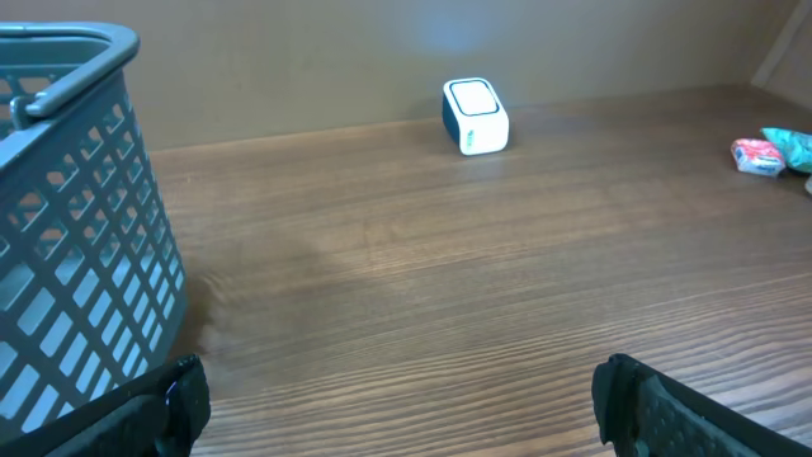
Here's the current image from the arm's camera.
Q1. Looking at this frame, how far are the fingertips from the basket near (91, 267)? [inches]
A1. My estimate: 11.0 in.

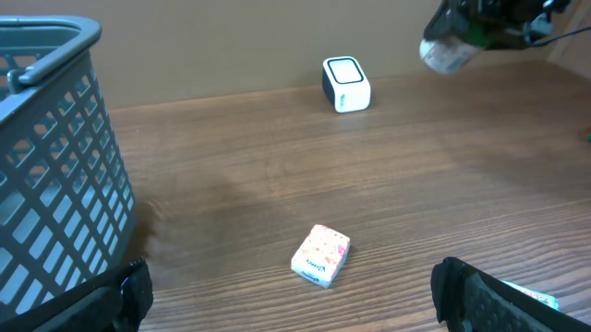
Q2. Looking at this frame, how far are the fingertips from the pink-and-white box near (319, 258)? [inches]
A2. My estimate: 12.4 in.

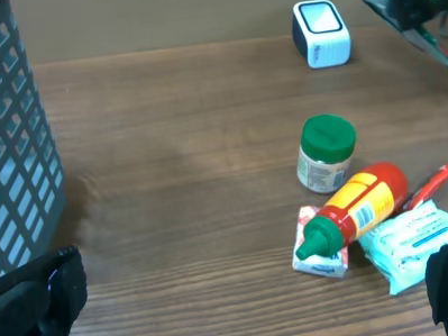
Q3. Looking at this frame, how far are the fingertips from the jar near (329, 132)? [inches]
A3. My estimate: 14.3 in.

